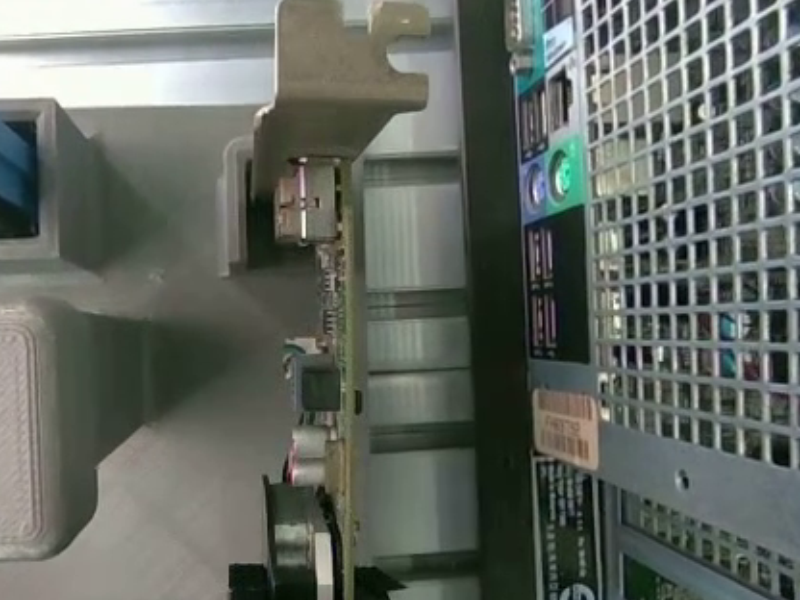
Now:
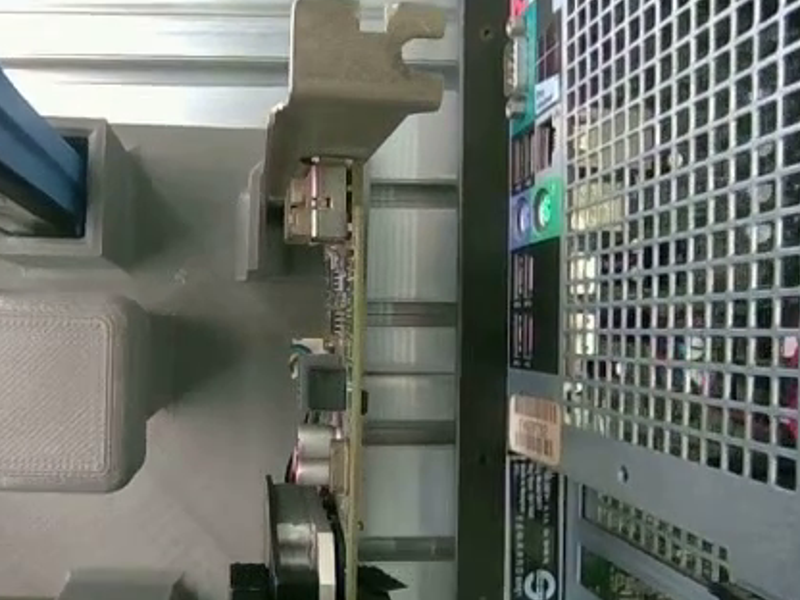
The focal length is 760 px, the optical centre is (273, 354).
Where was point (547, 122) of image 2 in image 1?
[559, 74]
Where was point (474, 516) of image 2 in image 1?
[499, 526]
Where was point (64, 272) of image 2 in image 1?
[24, 278]
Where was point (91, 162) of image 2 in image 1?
[40, 149]
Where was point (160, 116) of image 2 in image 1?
[122, 98]
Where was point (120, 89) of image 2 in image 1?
[76, 71]
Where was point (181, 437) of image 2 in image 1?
[169, 455]
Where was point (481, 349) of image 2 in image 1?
[497, 338]
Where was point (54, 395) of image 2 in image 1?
out of view
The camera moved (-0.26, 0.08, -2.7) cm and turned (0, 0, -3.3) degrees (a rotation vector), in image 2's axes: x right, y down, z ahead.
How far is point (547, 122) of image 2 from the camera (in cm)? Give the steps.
Match in image 1: (559, 74)
Lens distortion: small
With the camera's turn undone = (559, 74) rotated by (0, 0, 3.3) degrees = (575, 91)
Parallax in y = 91 - 122 = -31 px
Pixels from centre = 91 - 354 = -263 px
Depth = (focal length * move down - pixels from centre * move ahead) / parallax = (760 * 0.08 - (-263) * (-2.7)) / (-31) = (60.8 - 710.1) / (-31) = -649.3 / (-31) = 20.9 cm
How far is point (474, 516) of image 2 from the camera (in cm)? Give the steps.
Match in image 1: (499, 526)
Lens distortion: small
With the camera's turn undone = (499, 526) rotated by (0, 0, 3.3) degrees = (489, 539)
Parallax in y = 539 - 516 = 23 px
Pixels from centre = 539 - 354 = 185 px
Depth = (focal length * move down - pixels from centre * move ahead) / parallax = (760 * 0.08 - 185 * (-2.7)) / 23 = (60.8 - (-499.5)) / 23 = 560.3 / 23 = 24.4 cm
